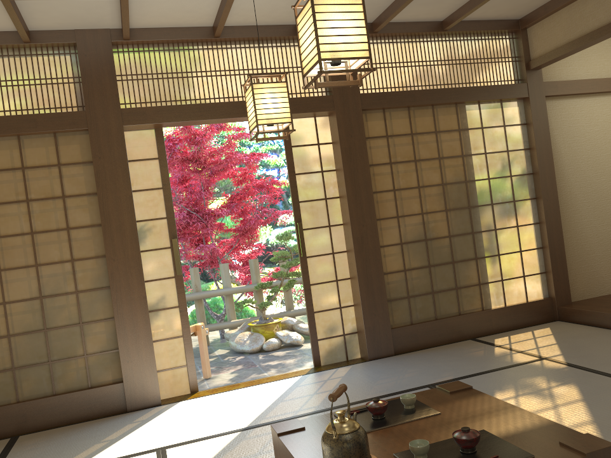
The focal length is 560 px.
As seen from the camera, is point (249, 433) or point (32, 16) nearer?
point (249, 433)

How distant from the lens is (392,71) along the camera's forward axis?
523 cm

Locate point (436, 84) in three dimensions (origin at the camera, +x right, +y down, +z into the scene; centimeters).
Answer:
(124, -138, 536)

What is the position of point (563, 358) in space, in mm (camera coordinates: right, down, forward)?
(1944, 976, 4236)

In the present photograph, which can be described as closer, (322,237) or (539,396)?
(539,396)

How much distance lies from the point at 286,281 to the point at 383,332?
271 cm

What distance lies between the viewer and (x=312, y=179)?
200 inches

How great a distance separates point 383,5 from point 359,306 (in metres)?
2.58

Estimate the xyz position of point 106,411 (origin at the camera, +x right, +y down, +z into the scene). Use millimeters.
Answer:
(-1546, 1418, 4366)

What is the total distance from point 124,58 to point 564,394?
4034 mm

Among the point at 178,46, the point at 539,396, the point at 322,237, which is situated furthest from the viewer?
the point at 322,237

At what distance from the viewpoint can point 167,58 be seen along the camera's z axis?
465cm

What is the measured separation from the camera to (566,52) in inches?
200

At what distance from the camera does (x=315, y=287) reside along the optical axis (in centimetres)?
505

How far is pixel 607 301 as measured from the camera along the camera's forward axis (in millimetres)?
5473

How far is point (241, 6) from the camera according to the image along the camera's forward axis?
4.34 meters

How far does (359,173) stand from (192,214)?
10.8 ft

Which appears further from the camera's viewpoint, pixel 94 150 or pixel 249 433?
pixel 94 150

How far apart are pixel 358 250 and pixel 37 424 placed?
9.47 ft

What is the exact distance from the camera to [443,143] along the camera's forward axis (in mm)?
5357

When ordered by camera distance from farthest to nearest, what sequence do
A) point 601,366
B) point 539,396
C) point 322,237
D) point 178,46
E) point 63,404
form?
1. point 322,237
2. point 178,46
3. point 63,404
4. point 601,366
5. point 539,396

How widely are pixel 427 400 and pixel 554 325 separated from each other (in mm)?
3195

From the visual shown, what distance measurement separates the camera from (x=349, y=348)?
16.8ft
